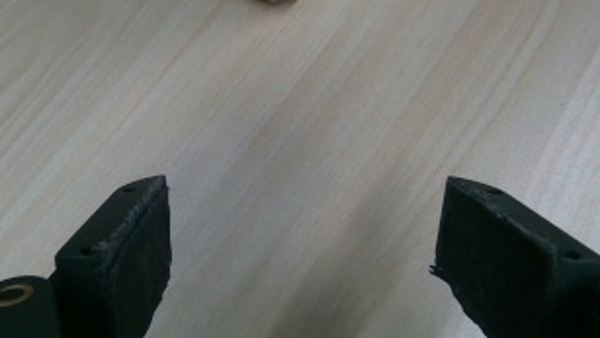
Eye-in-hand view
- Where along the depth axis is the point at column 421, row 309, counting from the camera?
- approx. 0.133 m
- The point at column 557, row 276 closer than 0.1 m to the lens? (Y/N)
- Y
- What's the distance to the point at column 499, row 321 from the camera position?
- approx. 0.082 m
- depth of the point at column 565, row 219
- approx. 0.143 m
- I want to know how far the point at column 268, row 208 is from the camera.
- approx. 0.143 m
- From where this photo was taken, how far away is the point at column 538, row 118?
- approx. 0.154 m
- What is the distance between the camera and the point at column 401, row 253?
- approx. 0.139 m
